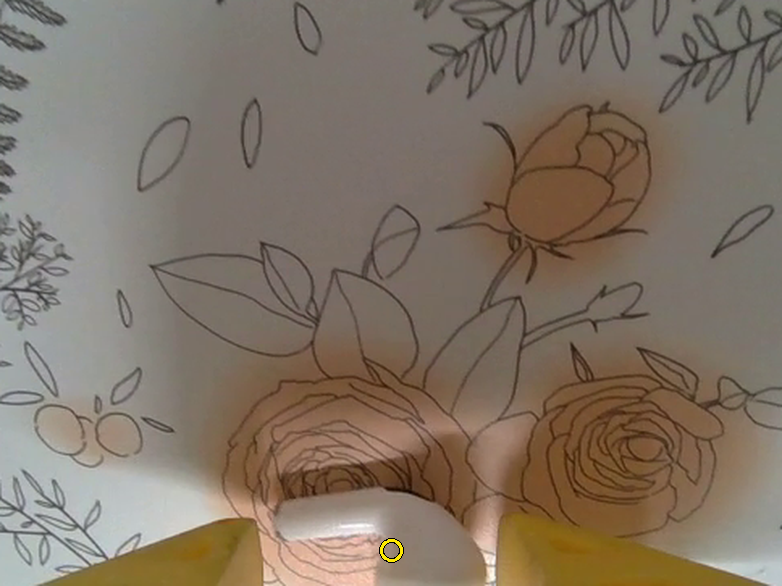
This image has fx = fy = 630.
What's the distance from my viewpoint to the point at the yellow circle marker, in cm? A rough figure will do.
9 centimetres.
